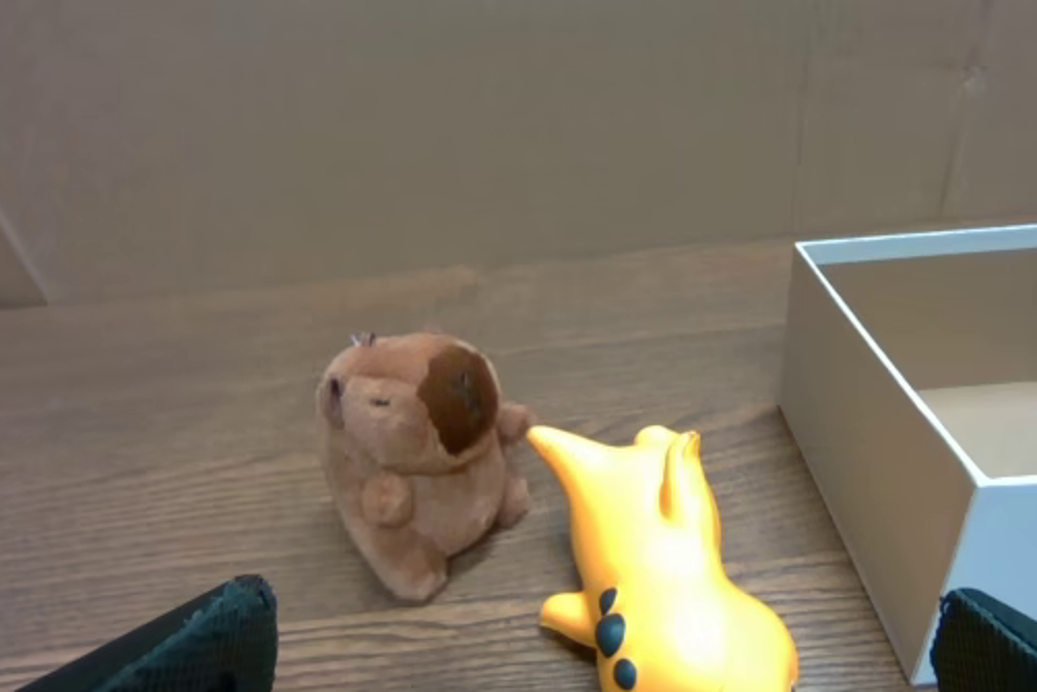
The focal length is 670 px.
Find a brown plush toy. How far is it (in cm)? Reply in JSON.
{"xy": [424, 426], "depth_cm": 25.8}
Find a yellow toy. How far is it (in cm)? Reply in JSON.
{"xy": [695, 643], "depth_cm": 20.0}
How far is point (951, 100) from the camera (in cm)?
57.1
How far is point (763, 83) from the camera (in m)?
0.544
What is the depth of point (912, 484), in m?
0.237
